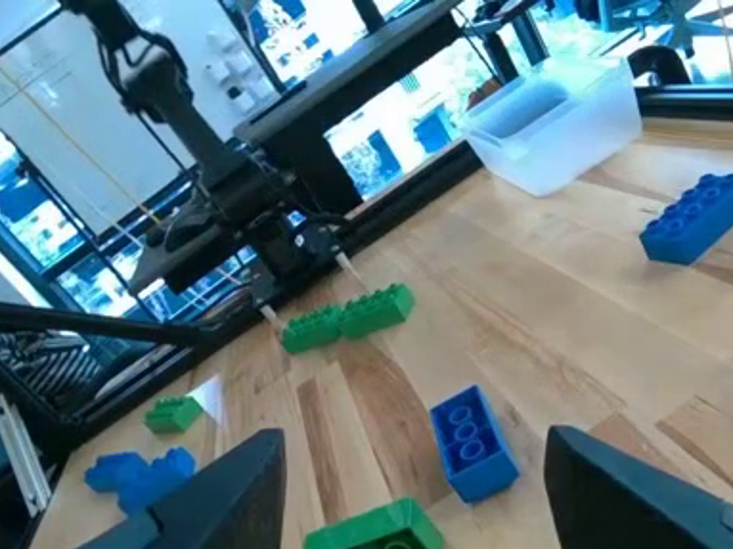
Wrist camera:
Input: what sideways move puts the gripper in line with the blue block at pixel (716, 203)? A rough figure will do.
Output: right by 20 centimeters
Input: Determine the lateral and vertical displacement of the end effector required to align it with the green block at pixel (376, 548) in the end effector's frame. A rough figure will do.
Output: left by 1 centimeter; down by 14 centimeters
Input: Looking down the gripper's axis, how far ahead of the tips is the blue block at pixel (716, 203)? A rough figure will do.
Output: 29 centimeters
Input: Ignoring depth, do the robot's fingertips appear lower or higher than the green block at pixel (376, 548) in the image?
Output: higher
